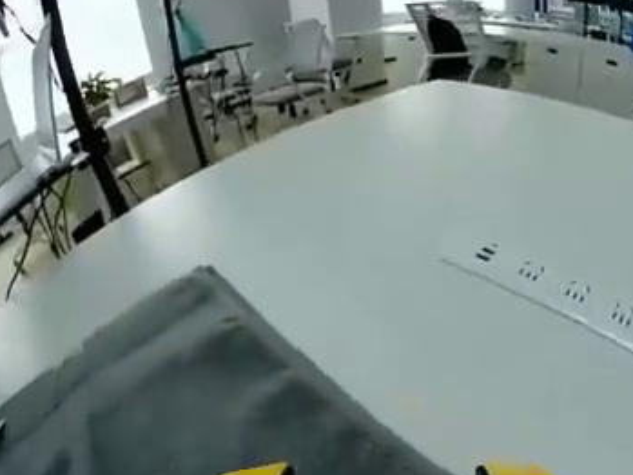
| the towel at (229, 419) depth (from camera) (metres) | 0.2 |
| the point at (153, 17) depth (from camera) (metres) | 3.6 |
| the point at (167, 64) depth (from camera) (metres) | 3.9 |
| the point at (285, 280) depth (from camera) (metres) | 0.3 |
| the point at (142, 71) depth (from camera) (metres) | 3.8 |
| the point at (140, 187) depth (from camera) (metres) | 3.0 |
| viewer distance to the point at (267, 40) (metres) | 4.4 |
